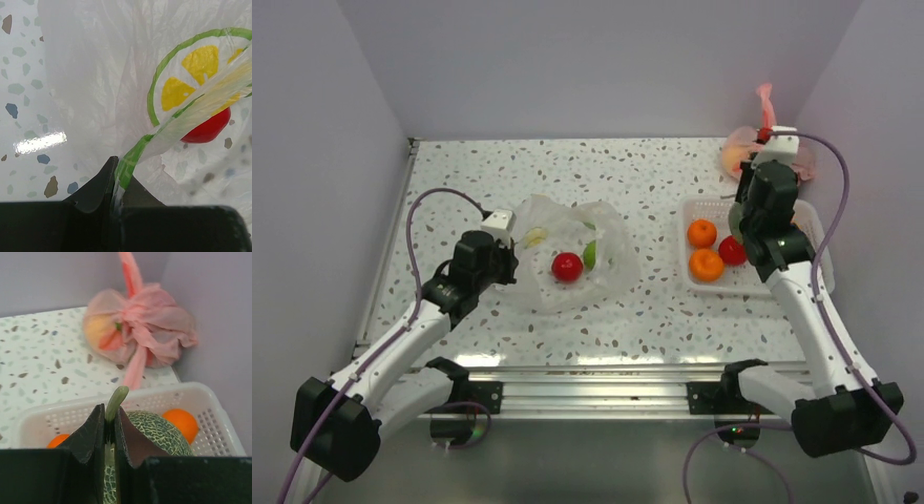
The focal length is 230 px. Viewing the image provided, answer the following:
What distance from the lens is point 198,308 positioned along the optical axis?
0.504 m

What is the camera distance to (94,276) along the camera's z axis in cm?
55.0

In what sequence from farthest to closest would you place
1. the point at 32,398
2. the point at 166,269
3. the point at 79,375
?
the point at 166,269 > the point at 79,375 > the point at 32,398

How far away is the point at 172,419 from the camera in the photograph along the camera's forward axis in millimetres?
418

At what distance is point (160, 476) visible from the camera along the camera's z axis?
3.2cm

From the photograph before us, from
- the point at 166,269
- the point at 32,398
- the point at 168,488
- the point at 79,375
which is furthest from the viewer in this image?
the point at 166,269

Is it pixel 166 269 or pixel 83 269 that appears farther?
pixel 166 269

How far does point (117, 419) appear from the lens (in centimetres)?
11.6

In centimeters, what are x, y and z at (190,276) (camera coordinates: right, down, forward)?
(13.9, -21.8, 50.8)

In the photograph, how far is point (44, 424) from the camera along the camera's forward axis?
14.54 inches

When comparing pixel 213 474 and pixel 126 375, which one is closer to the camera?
pixel 213 474

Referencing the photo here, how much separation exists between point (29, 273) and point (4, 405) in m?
0.287

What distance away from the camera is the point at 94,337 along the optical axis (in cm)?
49.2

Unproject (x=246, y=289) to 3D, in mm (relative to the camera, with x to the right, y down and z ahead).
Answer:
(196, -144, 388)

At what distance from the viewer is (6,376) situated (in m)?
0.477

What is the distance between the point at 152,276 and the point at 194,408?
1.198ft

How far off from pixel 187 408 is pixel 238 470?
0.429 metres

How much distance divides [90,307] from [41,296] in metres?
0.137

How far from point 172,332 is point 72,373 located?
0.234 meters

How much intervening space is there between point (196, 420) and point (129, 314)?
244 mm

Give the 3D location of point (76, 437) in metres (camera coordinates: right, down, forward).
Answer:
(-0.020, 0.024, 0.090)

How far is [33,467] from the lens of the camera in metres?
0.031
